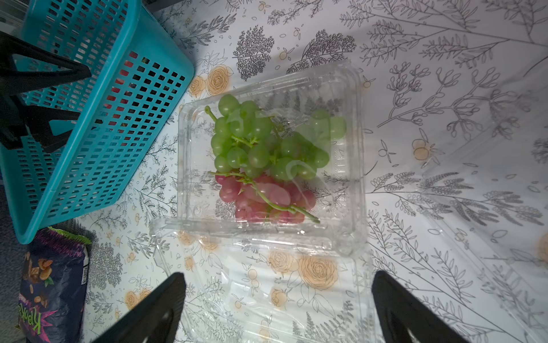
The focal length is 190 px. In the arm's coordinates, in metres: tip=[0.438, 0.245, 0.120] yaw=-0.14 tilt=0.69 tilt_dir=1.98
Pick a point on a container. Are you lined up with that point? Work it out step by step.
Container: pixel (316, 92)
Spot straight below the gripper: (320, 238)
Error right in the image ≈ 0.001 m
Error up in the image ≈ 0.142 m
Image right, in the arm's axes = (cos(yaw), sin(yaw)) = (cos(-0.14), sin(-0.14)) = (0.990, -0.140)
Image up, in the arm's axes = (-sin(yaw), cos(yaw)) = (0.140, 0.990)
Move = error right · image right + error up · image up = 0.001 · (0.990, -0.140) + 0.142 · (0.140, 0.990) = (0.021, 0.140) m
Goal = tip + move = (0.438, 0.245) + (0.021, 0.140) = (0.459, 0.385) m
Distance to move = √(0.021² + 0.140²) = 0.142 m
Lined up (within 0.02 m)? 0.142 ≥ 0.02, so no
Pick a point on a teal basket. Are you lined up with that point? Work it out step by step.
Teal basket: pixel (109, 35)
Spot straight below the gripper: (320, 238)
Error right in the image ≈ -0.338 m
Error up in the image ≈ 0.289 m
Image right, in the arm's axes = (cos(yaw), sin(yaw)) = (cos(-0.14), sin(-0.14)) = (0.990, -0.140)
Image up, in the arm's axes = (-sin(yaw), cos(yaw)) = (0.140, 0.990)
Move = error right · image right + error up · image up = -0.338 · (0.990, -0.140) + 0.289 · (0.140, 0.990) = (-0.294, 0.333) m
Goal = tip + move = (0.438, 0.245) + (-0.294, 0.333) = (0.144, 0.578) m
Distance to move = √((-0.294)² + 0.333²) = 0.444 m
Lined up (within 0.02 m)? 0.444 ≥ 0.02, so no
